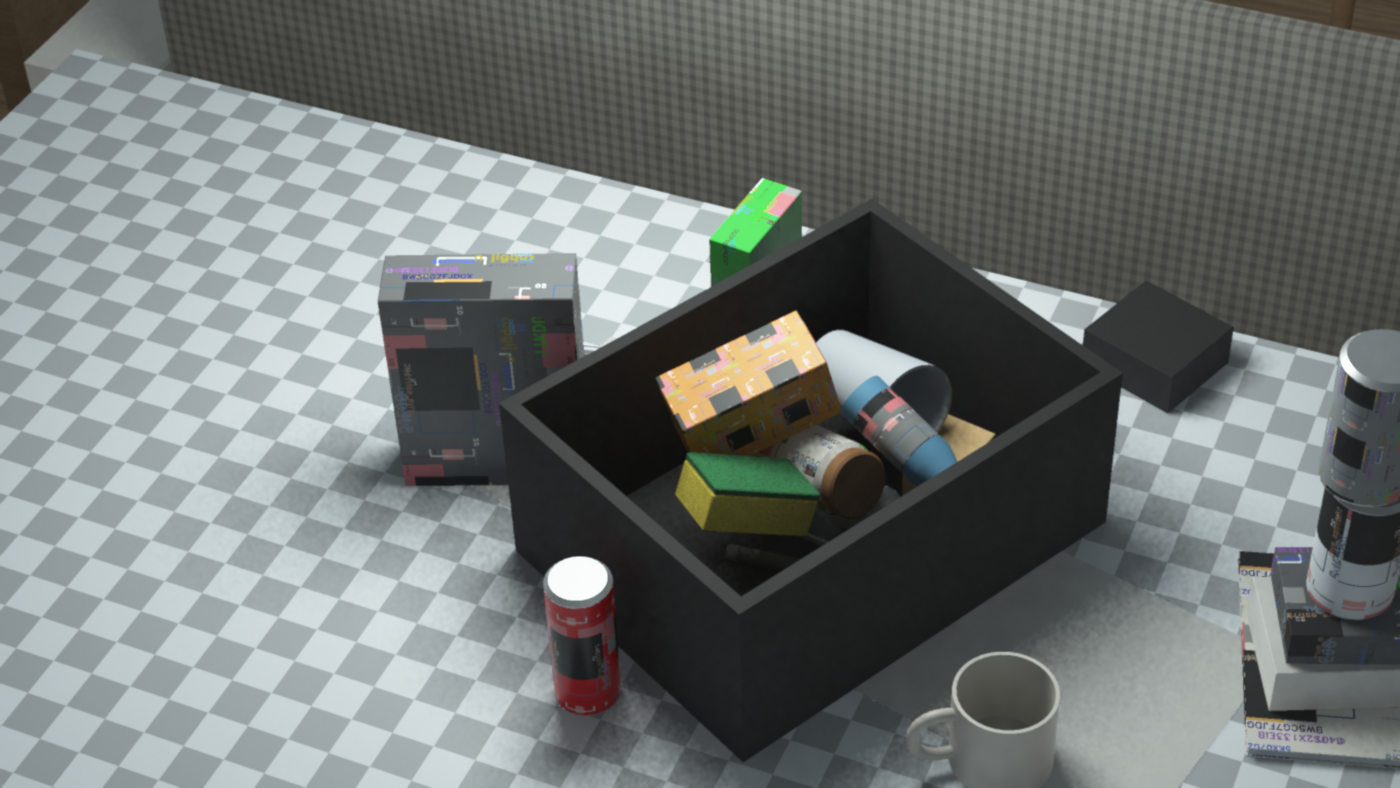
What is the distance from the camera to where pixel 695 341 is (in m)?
2.115

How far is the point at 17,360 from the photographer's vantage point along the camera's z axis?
2326 millimetres

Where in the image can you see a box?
[471, 352]

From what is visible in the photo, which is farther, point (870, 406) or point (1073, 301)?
point (1073, 301)

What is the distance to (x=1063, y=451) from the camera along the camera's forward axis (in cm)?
202.1

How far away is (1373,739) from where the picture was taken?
6.356 feet

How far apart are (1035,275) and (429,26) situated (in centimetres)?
69.9

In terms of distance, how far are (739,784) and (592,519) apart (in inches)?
9.24

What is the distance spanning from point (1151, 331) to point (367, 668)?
29.71 inches

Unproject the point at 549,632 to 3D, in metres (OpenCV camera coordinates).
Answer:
(-0.116, 0.184, 1.943)

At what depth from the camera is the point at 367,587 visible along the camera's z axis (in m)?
2.101

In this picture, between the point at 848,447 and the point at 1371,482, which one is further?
the point at 848,447

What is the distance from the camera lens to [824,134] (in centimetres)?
257.1

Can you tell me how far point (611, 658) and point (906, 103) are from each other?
0.785 m

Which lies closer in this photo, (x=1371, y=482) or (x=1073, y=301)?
(x=1371, y=482)

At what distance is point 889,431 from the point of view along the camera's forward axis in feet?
6.644

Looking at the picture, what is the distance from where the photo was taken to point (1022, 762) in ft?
6.205

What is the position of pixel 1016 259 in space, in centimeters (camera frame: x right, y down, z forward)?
(32.4, -13.8, 257.5)

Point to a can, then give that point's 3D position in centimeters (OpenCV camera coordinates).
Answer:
[1355, 558], at (48.9, 12.3, 187.7)
